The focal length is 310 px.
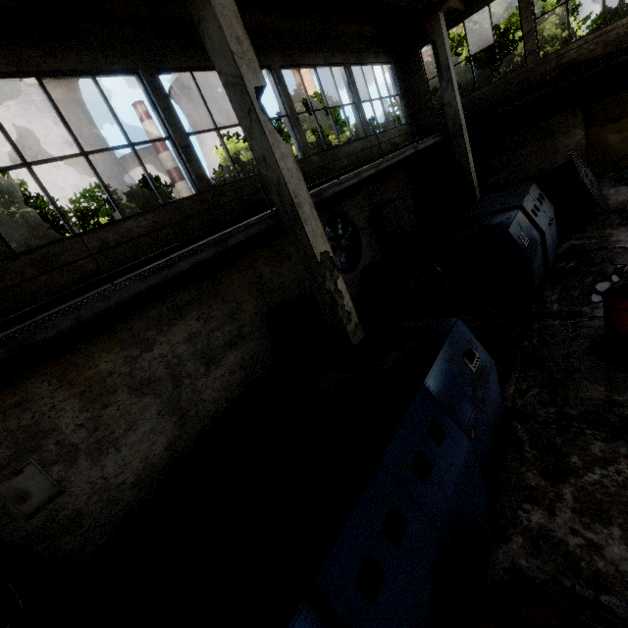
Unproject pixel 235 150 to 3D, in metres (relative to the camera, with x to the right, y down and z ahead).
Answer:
(-3.91, -8.08, 15.52)

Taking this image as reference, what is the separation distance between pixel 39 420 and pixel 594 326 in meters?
9.78

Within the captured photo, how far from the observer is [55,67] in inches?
217

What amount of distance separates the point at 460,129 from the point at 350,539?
1378 centimetres

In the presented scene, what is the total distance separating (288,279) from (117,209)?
14.8 ft

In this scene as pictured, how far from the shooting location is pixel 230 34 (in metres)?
4.58

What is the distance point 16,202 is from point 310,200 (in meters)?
13.4

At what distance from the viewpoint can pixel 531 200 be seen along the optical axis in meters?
8.10

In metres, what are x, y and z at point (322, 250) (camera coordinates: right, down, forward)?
(0.16, -1.18, 5.84)

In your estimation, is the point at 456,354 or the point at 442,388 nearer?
the point at 442,388

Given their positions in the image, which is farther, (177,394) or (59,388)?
(177,394)

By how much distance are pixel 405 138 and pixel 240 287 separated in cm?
1196

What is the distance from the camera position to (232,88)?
4.92m

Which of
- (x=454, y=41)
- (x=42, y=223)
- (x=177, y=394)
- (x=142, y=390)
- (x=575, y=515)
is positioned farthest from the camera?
(x=454, y=41)

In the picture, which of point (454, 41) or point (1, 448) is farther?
point (454, 41)

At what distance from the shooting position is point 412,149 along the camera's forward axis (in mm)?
10031

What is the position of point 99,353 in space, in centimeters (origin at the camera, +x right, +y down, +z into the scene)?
(-396, 73, 580)

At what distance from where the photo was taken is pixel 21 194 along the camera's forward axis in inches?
503

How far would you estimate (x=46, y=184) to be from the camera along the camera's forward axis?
58688 mm

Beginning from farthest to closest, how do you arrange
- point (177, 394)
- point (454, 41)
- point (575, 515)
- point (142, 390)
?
1. point (454, 41)
2. point (177, 394)
3. point (142, 390)
4. point (575, 515)

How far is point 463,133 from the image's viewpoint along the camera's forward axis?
11789mm

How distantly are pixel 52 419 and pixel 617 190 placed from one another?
55.8ft

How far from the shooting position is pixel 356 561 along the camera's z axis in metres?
2.34
